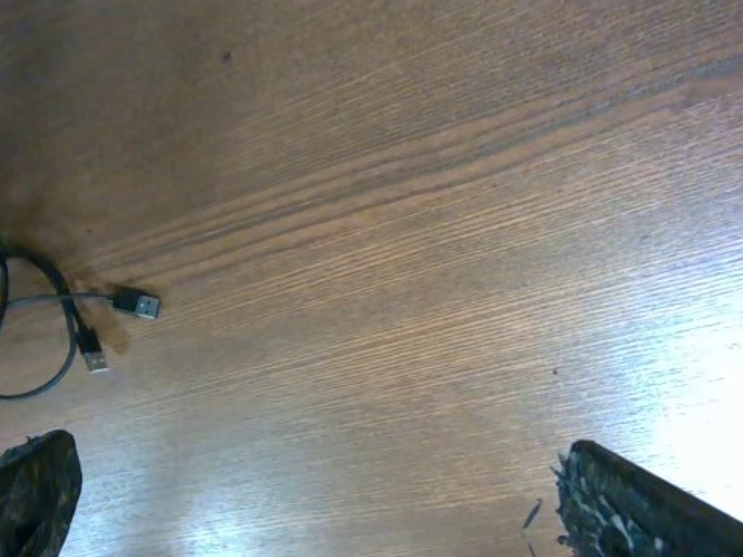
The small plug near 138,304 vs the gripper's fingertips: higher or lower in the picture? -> In the picture, the small plug near 138,304 appears higher than the gripper's fingertips.
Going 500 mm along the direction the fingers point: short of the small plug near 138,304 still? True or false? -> False.
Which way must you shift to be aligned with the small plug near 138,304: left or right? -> Hmm, left.
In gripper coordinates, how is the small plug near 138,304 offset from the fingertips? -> Move the gripper 119 mm left, 76 mm down and 209 mm forward.
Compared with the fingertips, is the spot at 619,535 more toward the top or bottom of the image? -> The spot at 619,535 is closer to the bottom edge than the fingertips.
